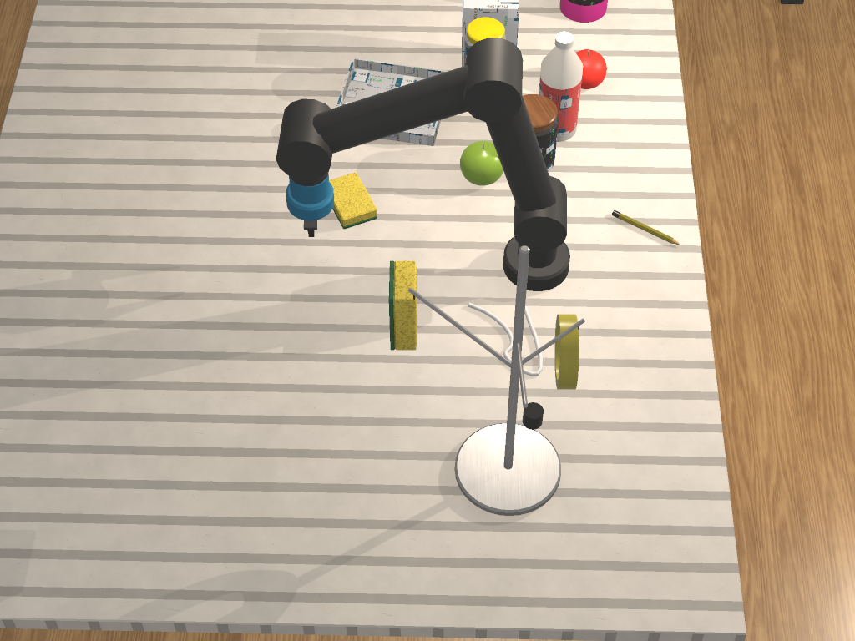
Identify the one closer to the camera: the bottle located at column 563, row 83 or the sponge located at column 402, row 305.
the sponge

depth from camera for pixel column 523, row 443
7.2 ft

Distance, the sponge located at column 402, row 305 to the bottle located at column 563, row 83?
2.2 ft

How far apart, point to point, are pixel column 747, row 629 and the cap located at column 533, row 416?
3.8 ft

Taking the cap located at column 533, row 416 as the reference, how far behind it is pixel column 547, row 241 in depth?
1.7 ft

